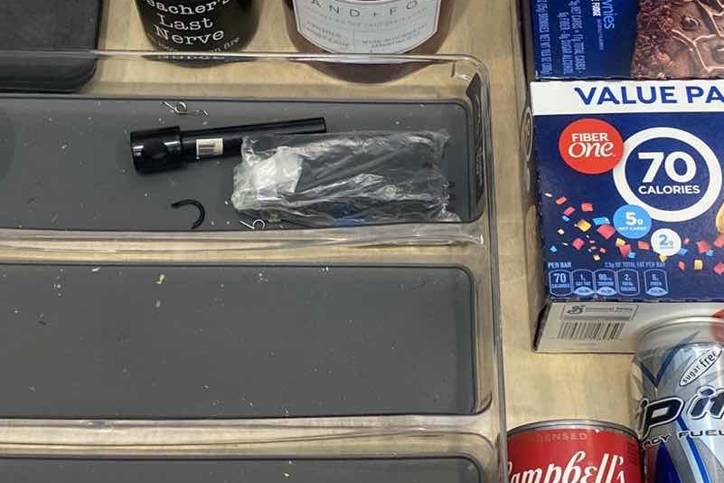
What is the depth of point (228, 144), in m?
0.76
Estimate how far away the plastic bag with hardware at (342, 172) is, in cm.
75.5
